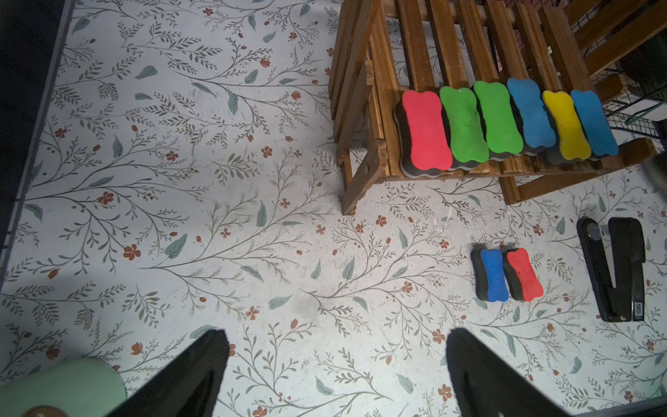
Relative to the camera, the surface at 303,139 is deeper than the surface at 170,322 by 85mm.
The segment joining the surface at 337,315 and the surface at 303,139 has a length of 244mm.
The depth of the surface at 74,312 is 266mm.
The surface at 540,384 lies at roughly 330mm from the camera.
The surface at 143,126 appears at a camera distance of 328mm.
